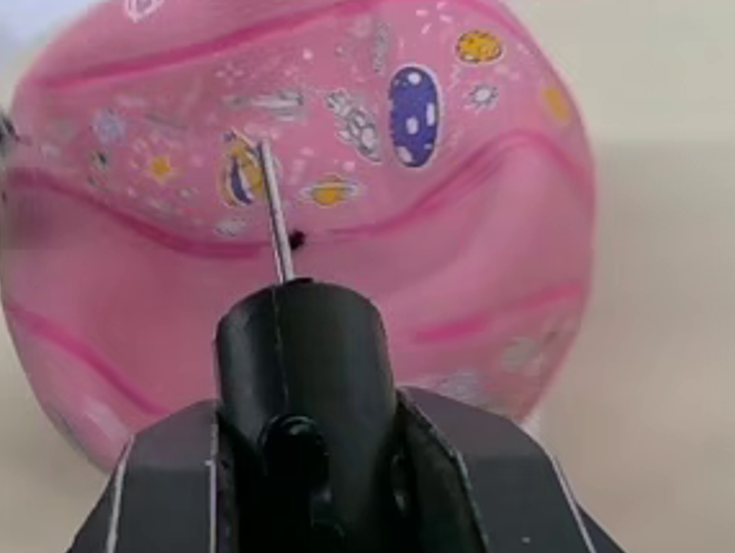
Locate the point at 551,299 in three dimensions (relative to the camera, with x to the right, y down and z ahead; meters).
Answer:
(0.044, 0.006, 0.256)

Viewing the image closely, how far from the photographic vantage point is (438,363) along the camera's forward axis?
0.241 meters

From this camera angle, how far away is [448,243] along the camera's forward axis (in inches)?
9.88

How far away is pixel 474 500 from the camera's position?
0.246ft

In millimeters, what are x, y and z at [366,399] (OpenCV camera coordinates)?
(0, 11, 94)

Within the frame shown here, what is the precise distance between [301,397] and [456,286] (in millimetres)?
152

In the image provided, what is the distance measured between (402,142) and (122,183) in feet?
0.312

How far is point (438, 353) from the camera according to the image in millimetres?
240

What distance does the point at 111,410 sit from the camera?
0.828 feet

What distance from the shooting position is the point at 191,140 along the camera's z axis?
1.023 ft

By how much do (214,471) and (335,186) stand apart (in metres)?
0.215

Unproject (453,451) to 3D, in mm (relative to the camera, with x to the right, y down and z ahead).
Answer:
(7, 14, 82)

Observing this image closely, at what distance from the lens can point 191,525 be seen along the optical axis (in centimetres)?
7.1

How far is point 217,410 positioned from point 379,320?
0.020 metres

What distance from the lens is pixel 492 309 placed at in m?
0.244

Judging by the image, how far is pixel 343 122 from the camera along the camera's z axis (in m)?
0.293

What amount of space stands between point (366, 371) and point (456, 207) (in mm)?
160

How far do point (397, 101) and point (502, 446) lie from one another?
0.633 ft
